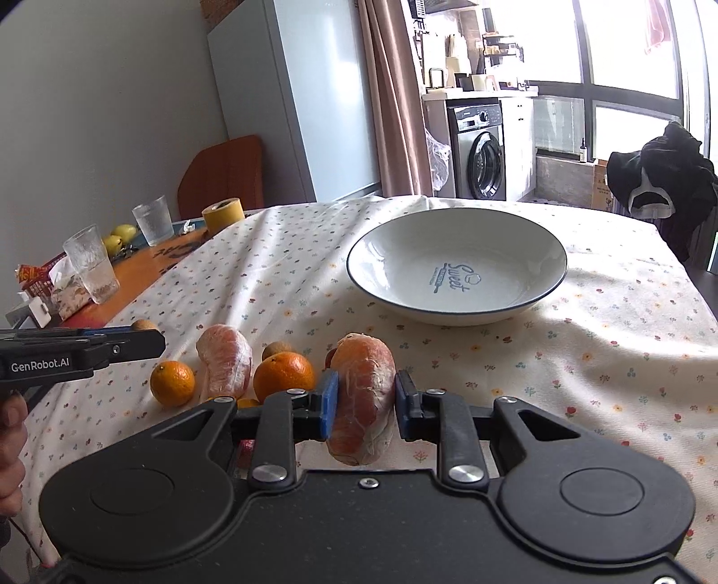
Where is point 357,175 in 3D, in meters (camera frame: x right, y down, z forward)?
(-0.042, -0.449, 1.186)

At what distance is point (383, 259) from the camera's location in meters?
0.345

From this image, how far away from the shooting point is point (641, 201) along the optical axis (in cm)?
79.6

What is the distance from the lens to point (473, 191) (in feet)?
5.617

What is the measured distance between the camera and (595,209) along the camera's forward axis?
190.8cm

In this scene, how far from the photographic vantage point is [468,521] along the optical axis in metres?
0.044

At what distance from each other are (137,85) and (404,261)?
1.358 meters

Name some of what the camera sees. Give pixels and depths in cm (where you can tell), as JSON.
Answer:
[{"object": "orange mat", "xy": [147, 269], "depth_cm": 52.5}, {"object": "small brown fruit", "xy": [276, 348]}, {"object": "peeled pink citrus segment", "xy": [364, 395], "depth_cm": 12.2}, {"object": "yellow tape roll", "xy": [222, 214], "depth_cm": 57.0}, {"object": "white bowl-like plate", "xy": [403, 265], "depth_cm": 34.5}]

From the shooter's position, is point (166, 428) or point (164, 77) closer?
point (166, 428)

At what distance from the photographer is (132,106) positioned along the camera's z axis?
2.994ft

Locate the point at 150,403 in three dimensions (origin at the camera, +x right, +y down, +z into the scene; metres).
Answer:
(-0.193, 0.094, 0.239)

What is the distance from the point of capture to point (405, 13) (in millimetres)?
973

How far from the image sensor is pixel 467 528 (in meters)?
0.042

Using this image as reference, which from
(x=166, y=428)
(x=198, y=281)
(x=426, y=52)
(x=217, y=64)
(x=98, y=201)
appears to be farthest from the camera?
(x=426, y=52)

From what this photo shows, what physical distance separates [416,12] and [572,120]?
5.382 feet

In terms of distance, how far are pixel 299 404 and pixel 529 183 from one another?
9.052 feet

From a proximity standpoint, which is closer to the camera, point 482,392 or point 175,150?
point 482,392

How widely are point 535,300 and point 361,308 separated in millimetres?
153
